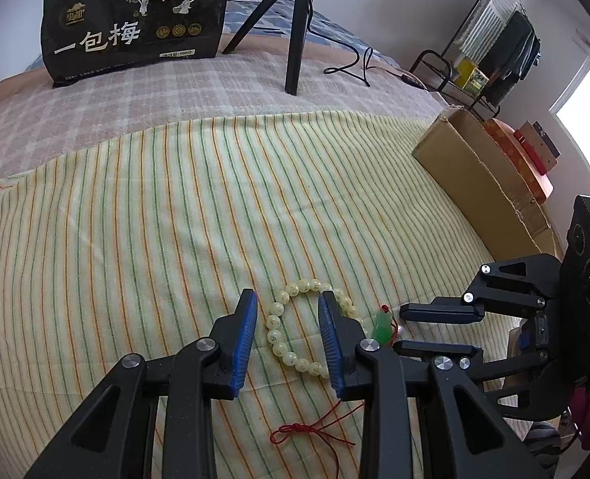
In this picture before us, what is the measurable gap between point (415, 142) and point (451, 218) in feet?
0.384

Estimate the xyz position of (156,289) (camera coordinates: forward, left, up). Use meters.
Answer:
(0.114, 0.071, -0.026)

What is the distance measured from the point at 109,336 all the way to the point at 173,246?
0.062m

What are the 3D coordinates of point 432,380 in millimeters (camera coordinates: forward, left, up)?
(60, -43, -44)

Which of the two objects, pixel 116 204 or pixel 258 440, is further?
pixel 116 204

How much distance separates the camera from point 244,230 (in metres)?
0.147

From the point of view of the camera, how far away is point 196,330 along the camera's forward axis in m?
0.112

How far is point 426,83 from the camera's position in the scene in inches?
68.56

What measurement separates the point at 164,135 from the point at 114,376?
169 millimetres

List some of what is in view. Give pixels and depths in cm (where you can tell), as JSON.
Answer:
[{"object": "open cardboard box", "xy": [483, 180], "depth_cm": 20.1}, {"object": "black printed bag", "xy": [135, 26]}, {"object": "green pendant", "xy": [382, 327], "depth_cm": 14.4}, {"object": "ring-light tripod", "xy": [297, 38]}, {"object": "cream bead bracelet", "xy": [272, 322]}, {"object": "yellow striped cloth", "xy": [122, 241], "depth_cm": 11.7}]

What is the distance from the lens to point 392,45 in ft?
4.757

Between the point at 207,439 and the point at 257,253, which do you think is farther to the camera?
the point at 257,253

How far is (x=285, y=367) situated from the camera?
0.118 m

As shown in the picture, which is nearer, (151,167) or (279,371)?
(279,371)

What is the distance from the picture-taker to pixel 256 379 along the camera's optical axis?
0.111 m

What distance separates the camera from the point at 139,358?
0.209 ft

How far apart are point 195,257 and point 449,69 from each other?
6.580 ft

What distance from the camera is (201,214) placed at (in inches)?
5.59
